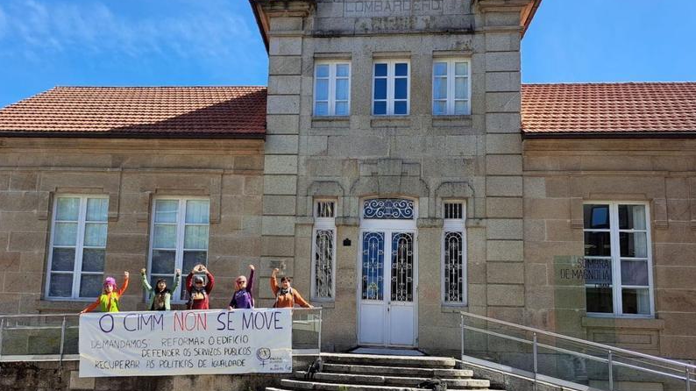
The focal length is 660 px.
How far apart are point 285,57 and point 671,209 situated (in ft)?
26.2

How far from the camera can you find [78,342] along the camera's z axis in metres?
10.9

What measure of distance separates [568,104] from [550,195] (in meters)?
2.52

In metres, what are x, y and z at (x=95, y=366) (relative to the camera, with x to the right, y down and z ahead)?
(-4.15, 2.82, 10.77)

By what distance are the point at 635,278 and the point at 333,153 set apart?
616 centimetres

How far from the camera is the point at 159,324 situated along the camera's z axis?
1074 centimetres

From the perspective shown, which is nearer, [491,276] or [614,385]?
[614,385]

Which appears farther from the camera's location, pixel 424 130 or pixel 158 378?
pixel 424 130

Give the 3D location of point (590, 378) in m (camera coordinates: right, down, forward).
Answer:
(3.75, 2.83, 10.19)

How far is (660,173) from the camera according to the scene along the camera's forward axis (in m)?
12.4

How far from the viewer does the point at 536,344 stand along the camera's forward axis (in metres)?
10.4

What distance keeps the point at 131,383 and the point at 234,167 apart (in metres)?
4.54

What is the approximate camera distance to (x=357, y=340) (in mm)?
12253

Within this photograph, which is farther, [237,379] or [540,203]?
[540,203]

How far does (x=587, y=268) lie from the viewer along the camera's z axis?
1234cm

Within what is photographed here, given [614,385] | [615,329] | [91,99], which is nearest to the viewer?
[614,385]

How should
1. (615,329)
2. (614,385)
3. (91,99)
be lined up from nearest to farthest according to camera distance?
1. (614,385)
2. (615,329)
3. (91,99)

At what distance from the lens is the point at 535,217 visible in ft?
40.7

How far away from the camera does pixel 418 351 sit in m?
11.9

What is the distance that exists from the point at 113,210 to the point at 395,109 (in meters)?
6.02

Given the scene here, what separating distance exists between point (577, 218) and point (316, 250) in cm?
496

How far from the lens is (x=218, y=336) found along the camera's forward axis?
10620 mm

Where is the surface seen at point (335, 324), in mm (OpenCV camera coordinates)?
(-238, 2420, 12287)
